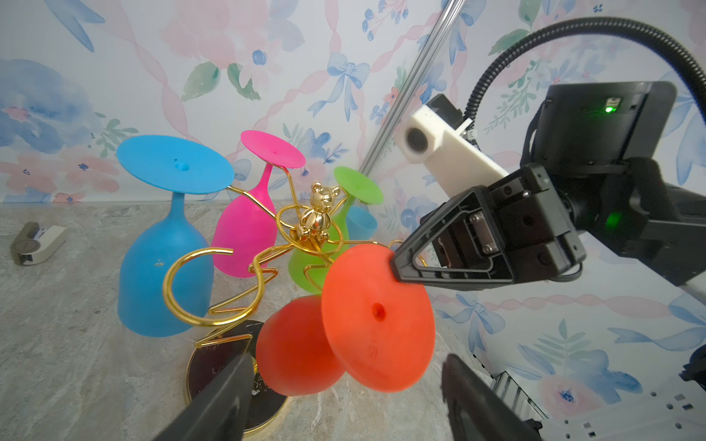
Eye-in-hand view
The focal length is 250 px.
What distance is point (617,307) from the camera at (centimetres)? 53.0 cm
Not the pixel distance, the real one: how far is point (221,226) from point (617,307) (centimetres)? 78.9 cm
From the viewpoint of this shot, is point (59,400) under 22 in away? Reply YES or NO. YES
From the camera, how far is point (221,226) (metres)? 0.316 m
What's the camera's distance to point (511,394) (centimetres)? 63.3 cm
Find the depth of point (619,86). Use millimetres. 164 mm
